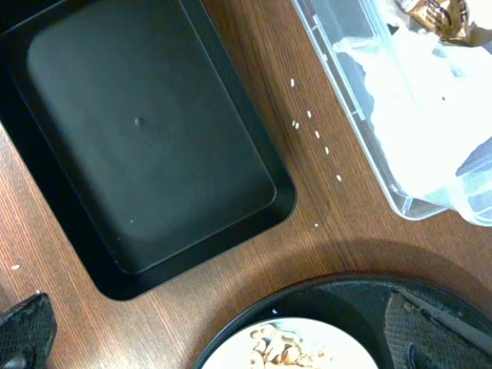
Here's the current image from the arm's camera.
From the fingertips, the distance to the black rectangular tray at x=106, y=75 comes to 0.274 metres.
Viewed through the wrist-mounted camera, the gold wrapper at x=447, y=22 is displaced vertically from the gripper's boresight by 0.074 metres up.
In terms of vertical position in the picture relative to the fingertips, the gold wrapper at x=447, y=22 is further up.
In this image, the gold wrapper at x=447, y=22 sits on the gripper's right.
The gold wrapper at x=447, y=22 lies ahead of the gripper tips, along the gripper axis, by 0.255 metres.
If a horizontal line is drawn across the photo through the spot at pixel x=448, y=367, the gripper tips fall above it.
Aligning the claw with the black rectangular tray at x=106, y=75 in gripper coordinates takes 0.105 metres left and 0.031 metres up.
